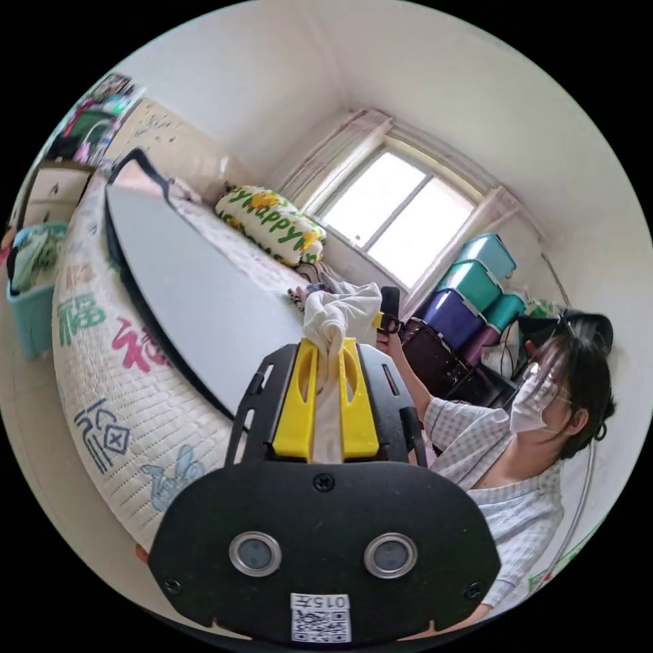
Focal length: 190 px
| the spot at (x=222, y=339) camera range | 1.1 ft |
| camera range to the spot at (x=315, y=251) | 5.5 ft |
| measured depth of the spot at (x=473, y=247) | 4.4 ft |
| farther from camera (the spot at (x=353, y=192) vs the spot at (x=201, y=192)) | the spot at (x=353, y=192) |
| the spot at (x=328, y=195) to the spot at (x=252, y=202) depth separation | 2.3 ft |
